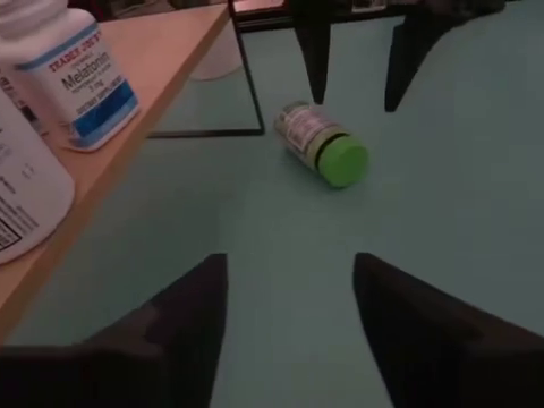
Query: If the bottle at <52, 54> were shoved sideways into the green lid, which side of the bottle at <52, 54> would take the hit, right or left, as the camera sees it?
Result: Right.
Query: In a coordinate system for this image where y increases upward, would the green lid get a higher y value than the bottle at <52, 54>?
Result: No.
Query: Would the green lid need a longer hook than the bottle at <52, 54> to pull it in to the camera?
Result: Yes.
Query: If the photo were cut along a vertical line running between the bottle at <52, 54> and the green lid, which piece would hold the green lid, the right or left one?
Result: Right.
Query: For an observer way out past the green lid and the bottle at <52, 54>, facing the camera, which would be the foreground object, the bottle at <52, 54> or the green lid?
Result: The green lid.
